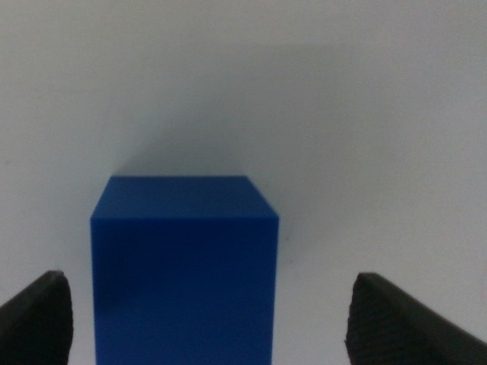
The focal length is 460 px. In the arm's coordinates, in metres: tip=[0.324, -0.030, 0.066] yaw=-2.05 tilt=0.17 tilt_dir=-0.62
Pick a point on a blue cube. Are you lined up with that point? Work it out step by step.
Blue cube: at (185, 228)
Where the gripper would land: (207, 276)
Offset right in the picture: about -0.007 m
Offset up in the picture: about 0.016 m
Picture right, in the arm's axes = (cos(yaw), sin(yaw)) = (cos(-2.05), sin(-2.05)) = (-0.461, -0.887)
Picture up, in the arm's axes = (-sin(yaw), cos(yaw)) = (0.887, -0.461)
Move = offset right * picture right + offset up * picture up = -0.007 * (-0.461, -0.887) + 0.016 * (0.887, -0.461) = (0.017, -0.001) m
Target = tip + move = (0.324, -0.030) + (0.017, -0.001) = (0.341, -0.031) m
Distance to move = sqrt(0.017^2 + (-0.001)^2) = 0.017 m
Lined up (within 0.02 m)? 0.017 < 0.02, so yes
